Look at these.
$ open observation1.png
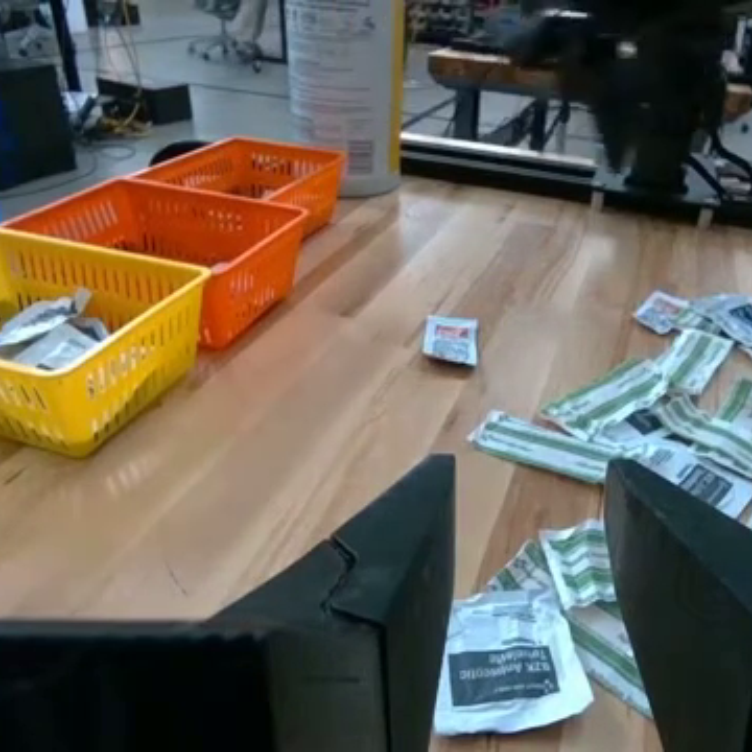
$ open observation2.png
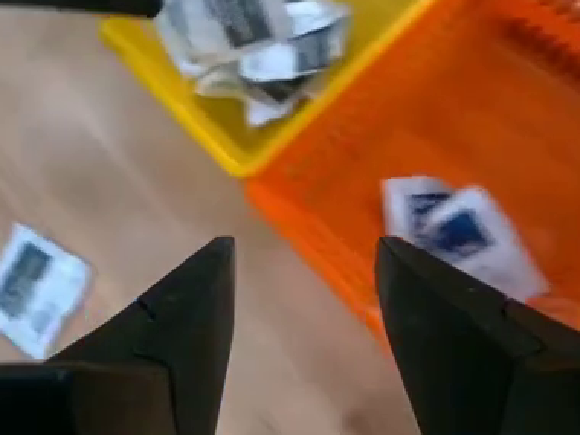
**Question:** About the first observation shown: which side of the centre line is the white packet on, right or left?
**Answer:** right

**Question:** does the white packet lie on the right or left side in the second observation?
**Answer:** left

